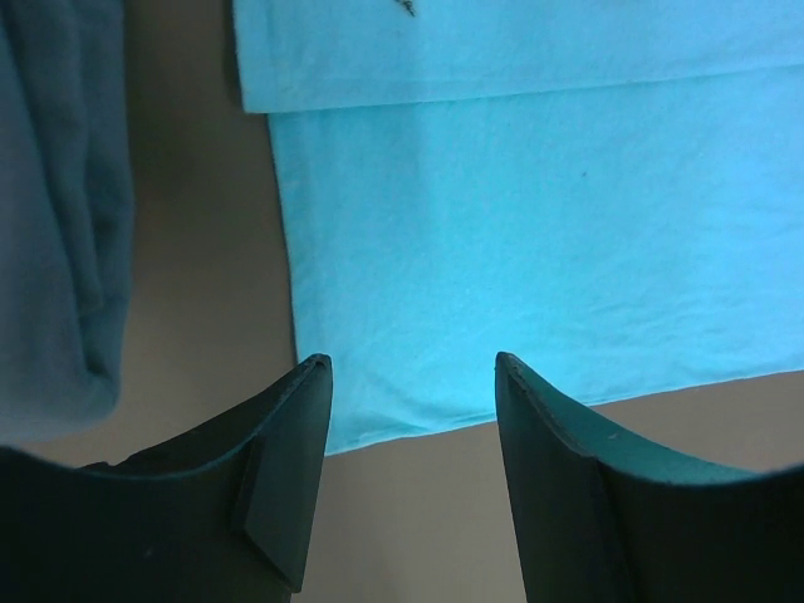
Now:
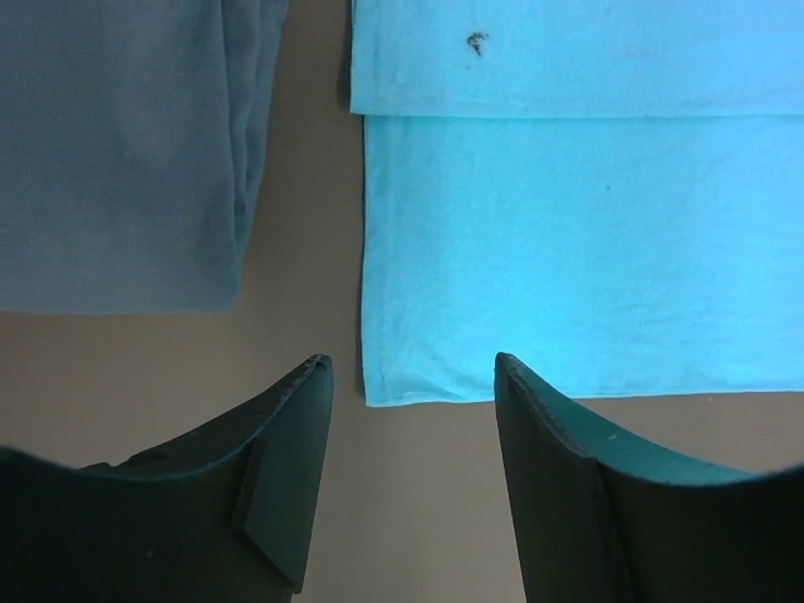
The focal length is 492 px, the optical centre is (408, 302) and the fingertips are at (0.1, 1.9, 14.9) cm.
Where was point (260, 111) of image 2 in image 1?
[111, 130]
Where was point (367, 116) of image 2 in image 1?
[270, 114]
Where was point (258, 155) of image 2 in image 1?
[119, 190]
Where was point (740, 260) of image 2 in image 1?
[734, 243]
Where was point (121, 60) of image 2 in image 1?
out of view
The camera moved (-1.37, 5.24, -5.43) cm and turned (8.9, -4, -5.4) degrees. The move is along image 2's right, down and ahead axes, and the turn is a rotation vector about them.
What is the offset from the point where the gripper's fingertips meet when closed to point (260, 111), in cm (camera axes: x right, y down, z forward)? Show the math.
In image 1: (111, 130)
Lens distortion: small
Without the rotation = (111, 130) rotated by (-8.9, 4, 5.4) degrees = (180, 193)
Disparity in y = 193 − 111 = 82 px
Pixels from centre = 193 − 302 = -109 px
Depth = (focal length × move down − pixels from centre × move ahead) ÷ disparity = (492 × 5.24 − (-109) × (-5.43)) ÷ 82 = (2578.08 − 591.87) ÷ 82 = 1986.21 ÷ 82 = 24.2 cm
Right of the camera = (x − centre x) × depth ÷ focal length = (260 − 408) × 24.2 ÷ 492 = -7.3 cm
Down from the camera = (y − centre y) × depth ÷ focal length = (111 − 302) × 24.2 ÷ 492 = -9.4 cm
From the fingertips = (right, down, depth) − fingertips = (-7.3, -9.4, 24.2) − (0.1, 1.9, 14.9) = (-7.4, -11.3, 9.3) cm
Would closing now pinch that exact spot? no
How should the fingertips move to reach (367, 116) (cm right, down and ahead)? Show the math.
In image 1: (270, 114)
Lens distortion: small
Without the rotation = (270, 114) rotated by (-8.9, 4, 5.4) degrees = (325, 190)
Disparity in y = 190 − 116 = 74 px
Pixels from centre = 190 − 302 = -112 px
Depth = (focal length × move down − pixels from centre × move ahead) ÷ disparity = (492 × 5.24 − (-112) × (-5.43)) ÷ 74 = (2578.08 − 608.16) ÷ 74 = 1969.92 ÷ 74 = 26.6 cm
Right of the camera = (x − centre x) × depth ÷ focal length = (367 − 408) × 26.6 ÷ 492 = -2.2 cm
Down from the camera = (y − centre y) × depth ÷ focal length = (116 − 302) × 26.6 ÷ 492 = -10.1 cm
From the fingertips = (right, down, depth) − fingertips = (-2.2, -10.1, 26.6) − (0.1, 1.9, 14.9) = (-2.3, -12.0, 11.7) cm
Would closing now pinch that exact spot? no
